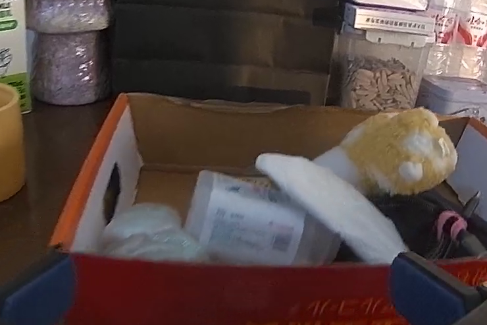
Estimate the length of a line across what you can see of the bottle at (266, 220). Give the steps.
Real size ~ 7.9 cm
Edge pixels: (187, 213), (326, 227)
Size in pixels = sqrt((326 - 187)**2 + (227 - 213)**2) = 140 px
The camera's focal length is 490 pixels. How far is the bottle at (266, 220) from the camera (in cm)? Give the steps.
Depth = focal length * real size / size in pixels = 490 * 7.9 / 140 = 27.6 cm
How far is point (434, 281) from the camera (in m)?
0.109
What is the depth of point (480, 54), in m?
0.651
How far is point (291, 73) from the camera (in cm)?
57.5
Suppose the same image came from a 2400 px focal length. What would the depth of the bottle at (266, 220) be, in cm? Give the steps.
Depth = focal length * real size / size in pixels = 2400 * 7.9 / 140 = 135.4 cm
